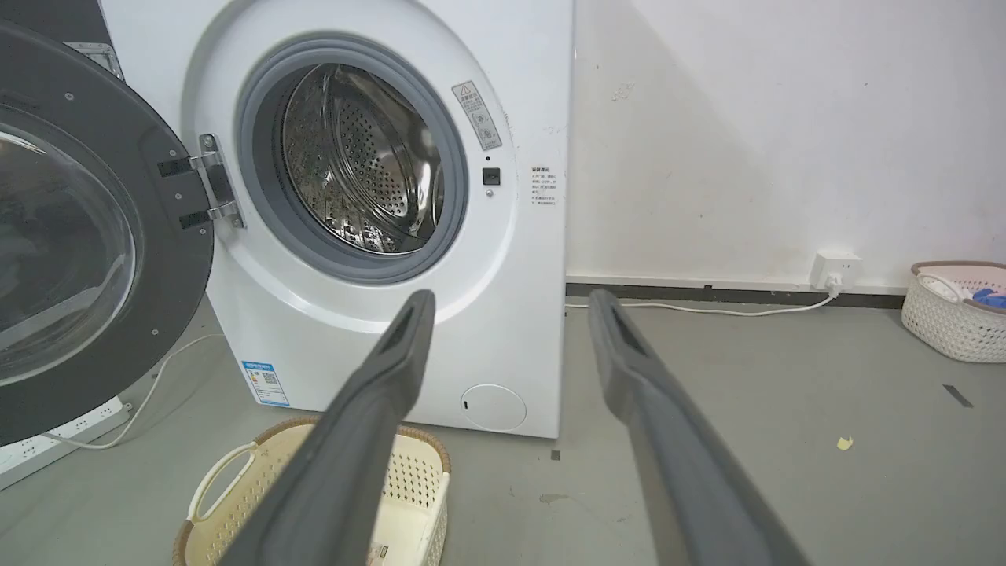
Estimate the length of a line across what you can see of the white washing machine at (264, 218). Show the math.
Real size ~ 56.6 cm
Edge pixels: (84, 218), (563, 218)
Size in pixels = 563 - 84 = 479 px
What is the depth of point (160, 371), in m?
0.92
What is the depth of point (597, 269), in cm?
109.2
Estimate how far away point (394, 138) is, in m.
0.83
